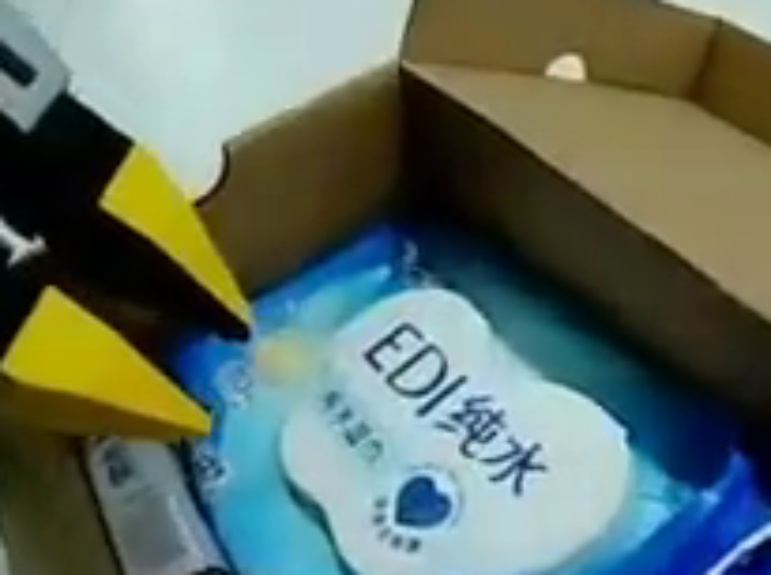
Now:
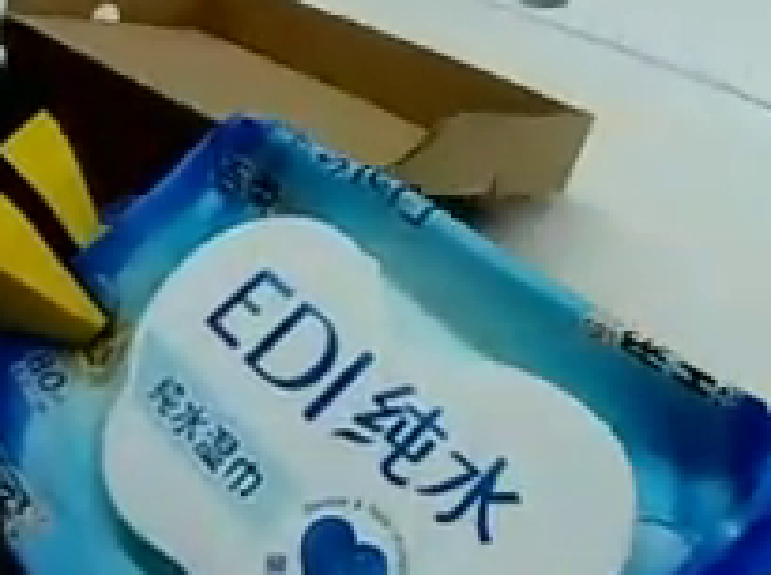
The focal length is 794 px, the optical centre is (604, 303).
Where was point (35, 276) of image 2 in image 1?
moved
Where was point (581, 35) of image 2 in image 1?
out of view
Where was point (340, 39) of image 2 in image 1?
out of view
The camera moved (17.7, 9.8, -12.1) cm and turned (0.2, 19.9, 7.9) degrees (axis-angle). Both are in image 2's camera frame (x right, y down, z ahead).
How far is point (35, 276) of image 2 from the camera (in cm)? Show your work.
In image 1: it moved, so can't triangulate
Depth by eye ≈ 13.4 cm
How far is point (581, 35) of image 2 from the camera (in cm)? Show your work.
In image 1: out of view, so can't triangulate
Depth by eye ≈ 52.6 cm
